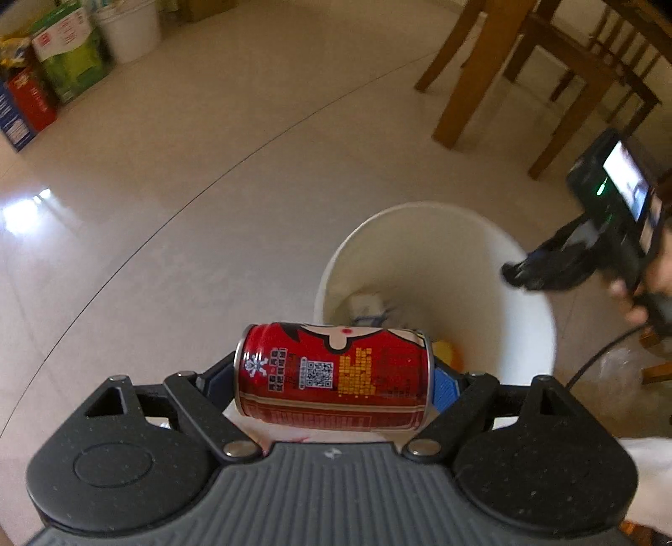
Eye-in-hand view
Operator: Camera-wise, pixel [289, 35] or pixel [233, 261], which is closer? Answer in JSON.
Robot: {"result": "pixel [233, 261]"}
Operator: how far away is pixel [434, 77] from pixel [184, 213]
Give it in centimeters. Answer in JSON.
Robot: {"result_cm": 80.8}
Operator: Please report the distance between the lens and pixel [578, 393]. Give it in centimeters. Answer in JSON.
Robot: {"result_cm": 49.2}
Operator: Depth reading at pixel [513, 206]? Give it in centimeters. Answer in JSON.
Robot: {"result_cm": 69.4}
Operator: Given pixel [184, 213] and pixel [434, 77], return the one farther from the camera. Answer in JSON.
Robot: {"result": "pixel [434, 77]"}
Operator: Between pixel [513, 206] and pixel [289, 35], how far is it? Give it in centimeters. Answer in JSON.
Robot: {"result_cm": 98.5}
Operator: Give me the range from the camera to pixel [149, 64]. Give it in centimeters. Answer in JSON.
Robot: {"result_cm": 81.0}
